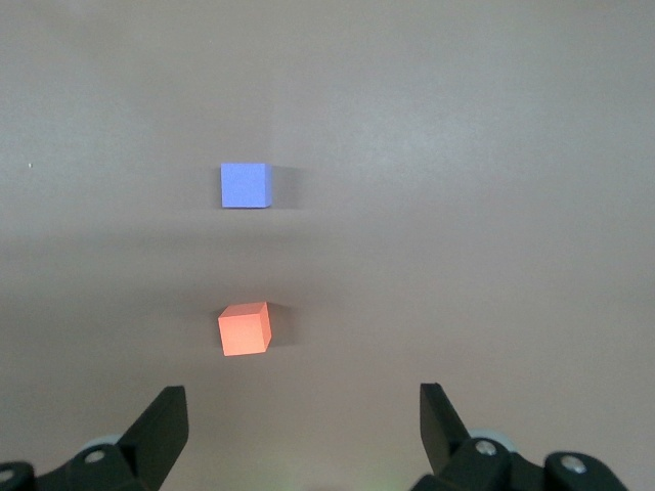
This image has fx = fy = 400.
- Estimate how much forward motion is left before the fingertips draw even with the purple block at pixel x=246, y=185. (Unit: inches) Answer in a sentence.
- Along where the gripper points, the separation between its tips and the purple block at pixel x=246, y=185 is 15.4 in.
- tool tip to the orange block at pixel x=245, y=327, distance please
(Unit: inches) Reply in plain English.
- Distance from the fingertips to the orange block at pixel x=245, y=327: 17.1 in.
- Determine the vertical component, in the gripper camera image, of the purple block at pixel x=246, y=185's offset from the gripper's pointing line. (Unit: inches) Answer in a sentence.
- From the hand camera's perspective, the purple block at pixel x=246, y=185 is offset from the gripper centerline by 3.9 in up.
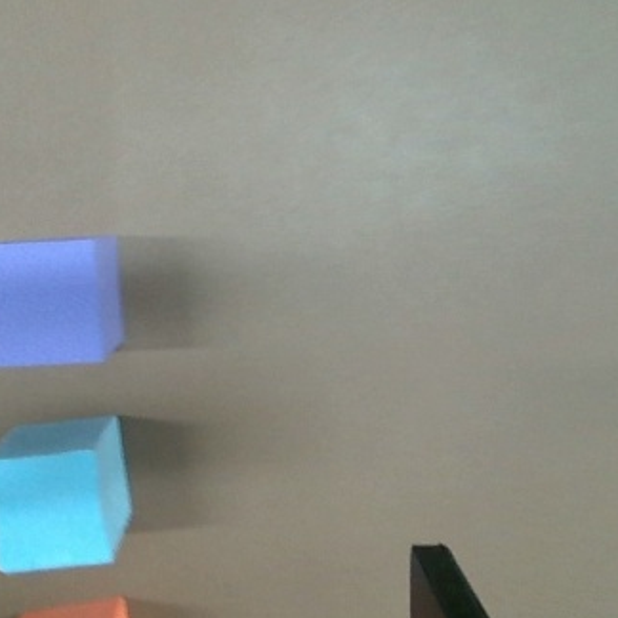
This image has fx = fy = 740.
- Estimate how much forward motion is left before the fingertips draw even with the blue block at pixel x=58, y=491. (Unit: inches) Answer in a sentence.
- Along where the gripper points, the separation between its tips and the blue block at pixel x=58, y=491 is 7.7 in.
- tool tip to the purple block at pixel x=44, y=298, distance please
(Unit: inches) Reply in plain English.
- Distance from the fingertips to the purple block at pixel x=44, y=298: 8.4 in.
